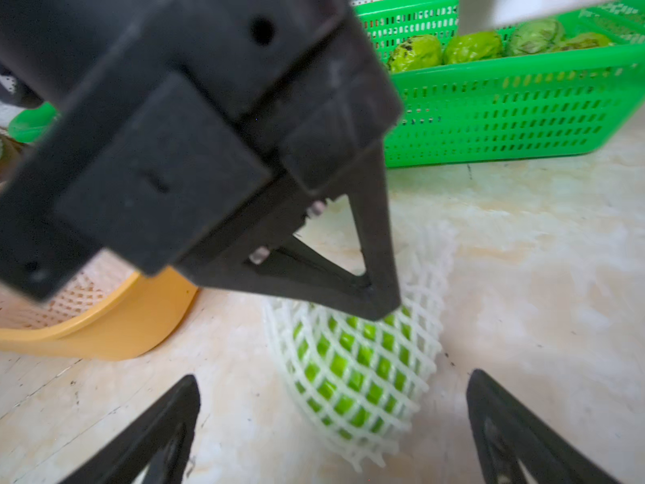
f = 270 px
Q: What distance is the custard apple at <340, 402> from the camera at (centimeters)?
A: 11.9 centimeters
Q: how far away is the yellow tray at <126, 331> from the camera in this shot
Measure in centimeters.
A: 17.2 centimeters
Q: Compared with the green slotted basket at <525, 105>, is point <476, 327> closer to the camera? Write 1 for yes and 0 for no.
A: 1
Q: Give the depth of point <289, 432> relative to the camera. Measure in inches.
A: 6.1 inches
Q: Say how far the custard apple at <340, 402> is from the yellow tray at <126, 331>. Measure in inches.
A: 5.5 inches
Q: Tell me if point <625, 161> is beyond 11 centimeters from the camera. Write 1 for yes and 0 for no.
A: 1
